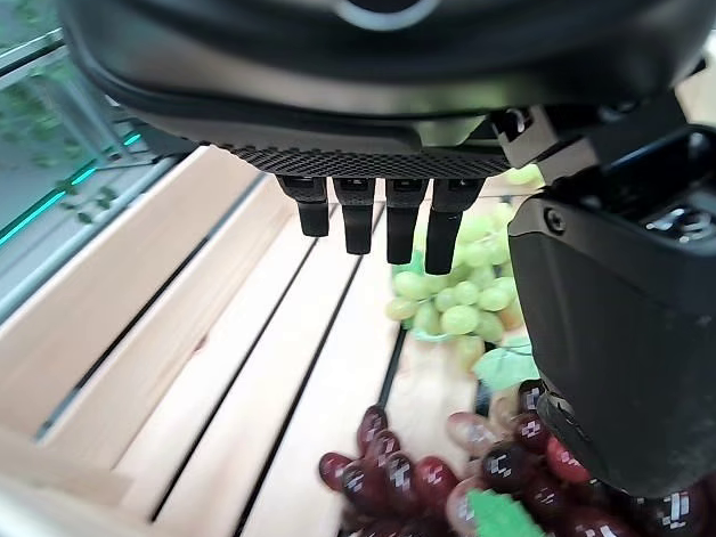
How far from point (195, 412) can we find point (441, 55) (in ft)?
1.025

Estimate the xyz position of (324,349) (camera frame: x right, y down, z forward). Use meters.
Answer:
(-0.027, 0.067, 0.288)

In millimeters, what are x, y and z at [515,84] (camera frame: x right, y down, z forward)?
(21, -25, 47)

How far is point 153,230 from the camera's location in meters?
0.297

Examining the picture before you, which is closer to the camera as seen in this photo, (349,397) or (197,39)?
(197,39)

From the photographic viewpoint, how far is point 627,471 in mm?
73

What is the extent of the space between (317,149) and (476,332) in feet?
0.664

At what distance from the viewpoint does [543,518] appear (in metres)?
0.144

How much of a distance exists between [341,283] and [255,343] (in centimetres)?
9.5

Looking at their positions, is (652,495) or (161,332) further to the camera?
(161,332)

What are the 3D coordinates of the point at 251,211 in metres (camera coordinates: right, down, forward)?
(-0.111, -0.060, 0.374)

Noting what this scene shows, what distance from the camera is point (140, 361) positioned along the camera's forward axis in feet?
0.917

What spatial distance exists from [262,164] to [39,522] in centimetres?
16.4

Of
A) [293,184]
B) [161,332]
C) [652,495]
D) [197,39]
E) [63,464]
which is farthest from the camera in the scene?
[161,332]

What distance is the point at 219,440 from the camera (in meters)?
0.263

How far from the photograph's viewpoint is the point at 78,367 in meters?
0.248

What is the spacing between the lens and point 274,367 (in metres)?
0.293

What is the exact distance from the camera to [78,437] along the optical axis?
0.793ft

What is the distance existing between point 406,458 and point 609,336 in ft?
0.487

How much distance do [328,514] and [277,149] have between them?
215mm

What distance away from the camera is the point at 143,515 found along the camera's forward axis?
0.236 m

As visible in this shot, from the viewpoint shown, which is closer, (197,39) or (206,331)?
(197,39)

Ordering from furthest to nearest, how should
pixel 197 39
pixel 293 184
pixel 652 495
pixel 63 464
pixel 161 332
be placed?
pixel 161 332, pixel 63 464, pixel 293 184, pixel 652 495, pixel 197 39
